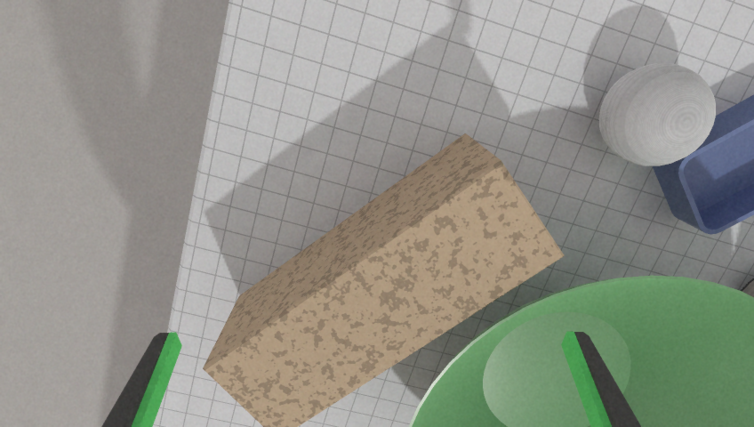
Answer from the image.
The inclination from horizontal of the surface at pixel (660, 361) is 47°.
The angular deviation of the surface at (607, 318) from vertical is 45°.
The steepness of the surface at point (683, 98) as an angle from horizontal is 24°.
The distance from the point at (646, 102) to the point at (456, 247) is 0.088 m.
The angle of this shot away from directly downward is 19°.
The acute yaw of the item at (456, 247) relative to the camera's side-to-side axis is 36°.
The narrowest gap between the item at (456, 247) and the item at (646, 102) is 0.043 m.
